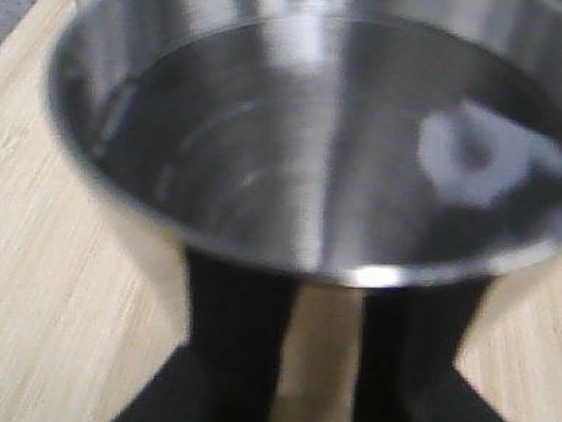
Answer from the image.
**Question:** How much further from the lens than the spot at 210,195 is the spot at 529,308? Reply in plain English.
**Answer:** The camera's distance to the spot at 529,308 is greater than its distance to the spot at 210,195 by 10.0 cm.

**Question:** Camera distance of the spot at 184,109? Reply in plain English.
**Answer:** Relative to the camera, the spot at 184,109 sits at a depth of 10.5 cm.

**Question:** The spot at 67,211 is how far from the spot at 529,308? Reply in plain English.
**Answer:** From the spot at 529,308 to the spot at 67,211 it is 14.7 cm.

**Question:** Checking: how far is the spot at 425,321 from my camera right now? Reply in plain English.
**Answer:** The range from the camera to the spot at 425,321 is 6.3 cm.

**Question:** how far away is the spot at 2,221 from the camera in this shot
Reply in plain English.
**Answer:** The estimated depth of the spot at 2,221 from the camera is 23.4 cm.

